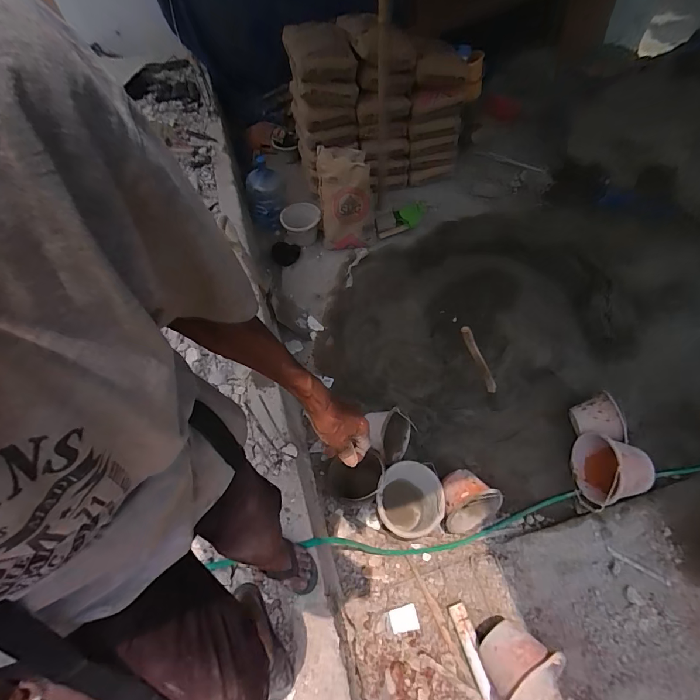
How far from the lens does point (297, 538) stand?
1.166 m

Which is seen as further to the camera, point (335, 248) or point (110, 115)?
point (335, 248)

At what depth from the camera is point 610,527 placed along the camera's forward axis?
1.502 meters

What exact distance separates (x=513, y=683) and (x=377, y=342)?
152.4cm

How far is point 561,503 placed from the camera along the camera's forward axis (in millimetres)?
1602

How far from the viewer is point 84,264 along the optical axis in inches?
6.56

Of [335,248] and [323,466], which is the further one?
[335,248]

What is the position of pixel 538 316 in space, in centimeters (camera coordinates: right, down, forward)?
(102.8, -18.0, 206.0)

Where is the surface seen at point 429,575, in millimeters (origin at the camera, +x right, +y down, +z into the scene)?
(305, 866, 1455)

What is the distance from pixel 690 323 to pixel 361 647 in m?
2.220

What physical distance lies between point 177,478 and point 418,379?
1697 millimetres

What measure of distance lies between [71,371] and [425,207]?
2.864 metres

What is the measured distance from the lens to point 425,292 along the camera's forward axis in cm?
219.3

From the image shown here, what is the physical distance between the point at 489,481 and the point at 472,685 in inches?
28.08

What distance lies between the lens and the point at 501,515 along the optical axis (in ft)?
5.186

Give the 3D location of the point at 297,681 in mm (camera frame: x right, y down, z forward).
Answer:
(-134, 851, 970)

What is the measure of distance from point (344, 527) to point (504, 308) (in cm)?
139.7

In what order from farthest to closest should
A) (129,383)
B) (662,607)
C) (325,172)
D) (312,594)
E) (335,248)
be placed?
(335,248)
(325,172)
(662,607)
(312,594)
(129,383)

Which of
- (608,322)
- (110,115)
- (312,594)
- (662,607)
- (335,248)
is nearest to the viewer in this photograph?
(110,115)

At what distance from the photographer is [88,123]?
15.4 cm

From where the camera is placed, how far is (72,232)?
15.5cm

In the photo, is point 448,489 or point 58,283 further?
point 448,489

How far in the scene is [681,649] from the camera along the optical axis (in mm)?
1261
